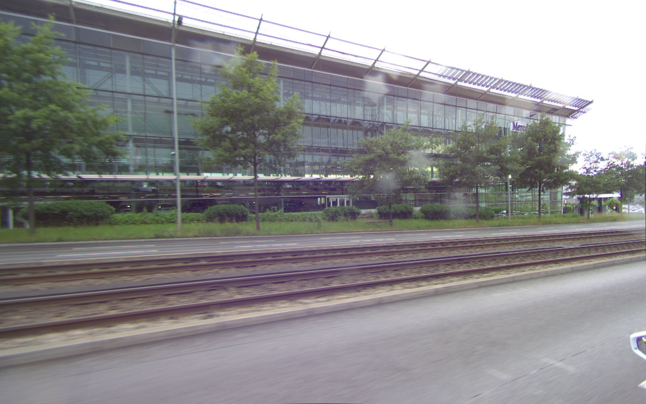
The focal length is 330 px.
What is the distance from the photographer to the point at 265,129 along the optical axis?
20973mm

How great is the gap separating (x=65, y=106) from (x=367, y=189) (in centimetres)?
2054

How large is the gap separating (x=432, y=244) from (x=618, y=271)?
5.44 m

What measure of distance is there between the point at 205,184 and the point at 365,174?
29871mm

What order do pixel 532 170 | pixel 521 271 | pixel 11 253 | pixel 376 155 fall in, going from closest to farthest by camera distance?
pixel 521 271, pixel 11 253, pixel 376 155, pixel 532 170

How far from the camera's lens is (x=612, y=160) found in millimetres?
53637

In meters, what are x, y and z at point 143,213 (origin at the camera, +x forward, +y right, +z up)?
(25.25, -13.90, -0.66)

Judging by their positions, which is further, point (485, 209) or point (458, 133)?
point (485, 209)

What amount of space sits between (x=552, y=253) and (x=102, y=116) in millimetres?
22077

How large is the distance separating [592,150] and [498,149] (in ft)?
80.8

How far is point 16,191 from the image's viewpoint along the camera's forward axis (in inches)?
672

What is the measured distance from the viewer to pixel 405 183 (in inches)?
1134

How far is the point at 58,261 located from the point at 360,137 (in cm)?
2322

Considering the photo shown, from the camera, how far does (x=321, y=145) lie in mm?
40949

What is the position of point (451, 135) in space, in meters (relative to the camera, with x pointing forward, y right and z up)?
(34.76, 13.17, 6.96)

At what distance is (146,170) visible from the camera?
31232 mm

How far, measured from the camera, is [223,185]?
52.0 m

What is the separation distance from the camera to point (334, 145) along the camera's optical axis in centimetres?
4136

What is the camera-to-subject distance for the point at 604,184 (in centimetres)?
4441

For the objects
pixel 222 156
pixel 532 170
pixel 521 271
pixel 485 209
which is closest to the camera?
pixel 521 271

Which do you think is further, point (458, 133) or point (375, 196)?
point (458, 133)

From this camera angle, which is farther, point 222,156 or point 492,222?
point 492,222

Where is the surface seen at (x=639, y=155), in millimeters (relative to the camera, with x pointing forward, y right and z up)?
(58368, 55255, 8321)
